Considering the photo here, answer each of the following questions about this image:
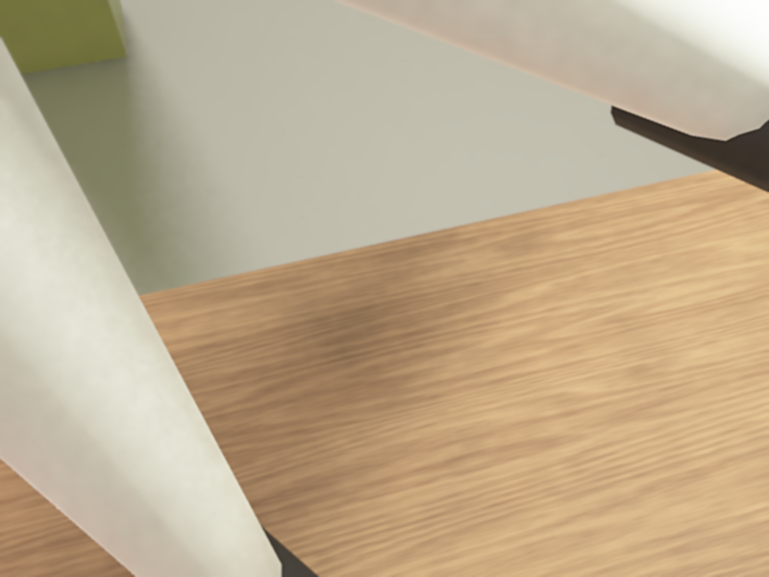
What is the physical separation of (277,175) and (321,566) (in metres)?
1.360

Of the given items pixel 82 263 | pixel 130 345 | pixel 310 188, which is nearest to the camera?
pixel 82 263

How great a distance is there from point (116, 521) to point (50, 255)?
10.0 cm

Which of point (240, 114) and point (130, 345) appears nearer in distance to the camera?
point (130, 345)

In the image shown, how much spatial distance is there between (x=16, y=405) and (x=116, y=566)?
0.368 metres

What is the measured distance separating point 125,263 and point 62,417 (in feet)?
4.907

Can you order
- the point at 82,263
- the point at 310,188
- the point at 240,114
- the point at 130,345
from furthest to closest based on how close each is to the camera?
the point at 240,114 → the point at 310,188 → the point at 130,345 → the point at 82,263

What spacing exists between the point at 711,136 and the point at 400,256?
16.43 inches

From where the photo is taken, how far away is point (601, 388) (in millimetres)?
541

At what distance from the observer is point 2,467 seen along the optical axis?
508 mm

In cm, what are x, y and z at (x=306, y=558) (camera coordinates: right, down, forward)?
(-5.0, 17.4, 46.7)

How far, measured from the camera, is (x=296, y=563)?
35.5cm

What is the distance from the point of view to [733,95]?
18.8cm

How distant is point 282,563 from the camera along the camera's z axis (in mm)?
349

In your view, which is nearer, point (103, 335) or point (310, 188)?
point (103, 335)

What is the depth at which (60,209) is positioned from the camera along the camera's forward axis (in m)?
0.129

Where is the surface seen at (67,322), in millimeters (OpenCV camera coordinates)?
(-61, 7, 140)

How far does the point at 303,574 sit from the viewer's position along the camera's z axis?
0.349 meters

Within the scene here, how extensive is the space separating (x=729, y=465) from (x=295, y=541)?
30.1 cm

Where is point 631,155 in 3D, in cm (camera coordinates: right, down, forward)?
(59.7, -32.2, 175.8)

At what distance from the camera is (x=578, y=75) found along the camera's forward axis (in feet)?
0.534

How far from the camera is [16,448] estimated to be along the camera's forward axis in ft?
0.530
